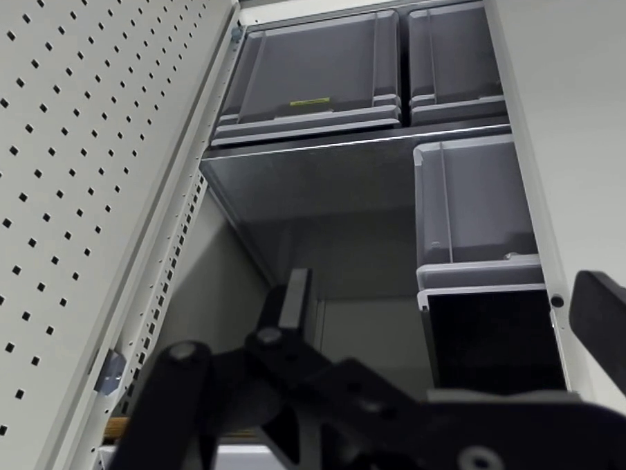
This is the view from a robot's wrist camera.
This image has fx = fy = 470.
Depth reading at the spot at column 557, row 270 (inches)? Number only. 23.3
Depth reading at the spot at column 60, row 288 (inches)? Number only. 24.8
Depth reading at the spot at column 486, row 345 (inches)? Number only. 31.0
